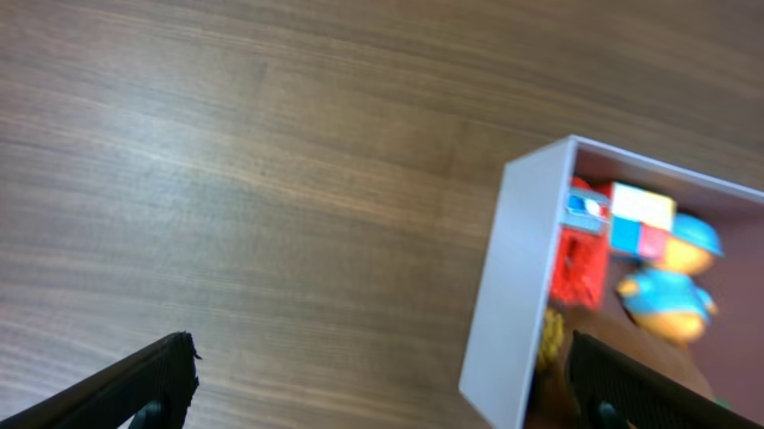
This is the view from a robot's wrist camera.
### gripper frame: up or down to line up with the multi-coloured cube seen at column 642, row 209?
To aim directly at the multi-coloured cube seen at column 642, row 209, the end effector must shift, in its own frame, down.

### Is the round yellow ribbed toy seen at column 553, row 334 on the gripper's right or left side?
For the round yellow ribbed toy seen at column 553, row 334, it's right.

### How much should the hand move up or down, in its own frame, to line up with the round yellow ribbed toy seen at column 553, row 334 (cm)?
For the arm to point straight at the round yellow ribbed toy seen at column 553, row 334, its up/down shift in the end effector's frame is 13.7 cm down.

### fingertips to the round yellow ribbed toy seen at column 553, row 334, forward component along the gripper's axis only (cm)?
15.3 cm ahead.

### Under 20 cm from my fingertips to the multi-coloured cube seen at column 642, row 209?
no

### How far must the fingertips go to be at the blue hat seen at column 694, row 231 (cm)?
Approximately 31.6 cm.

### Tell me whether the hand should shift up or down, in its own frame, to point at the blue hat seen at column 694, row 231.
For pointing at the blue hat seen at column 694, row 231, the required vertical shift in gripper coordinates is down.

